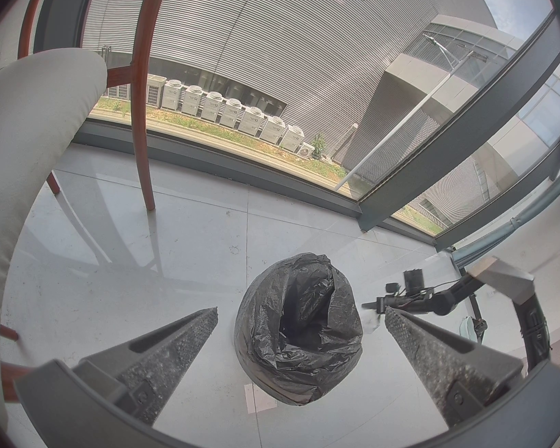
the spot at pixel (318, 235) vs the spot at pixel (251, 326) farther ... the spot at pixel (318, 235)
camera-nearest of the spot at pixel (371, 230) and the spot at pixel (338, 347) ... the spot at pixel (338, 347)
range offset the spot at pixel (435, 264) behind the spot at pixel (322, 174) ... 54 centimetres
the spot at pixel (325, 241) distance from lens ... 76 centimetres
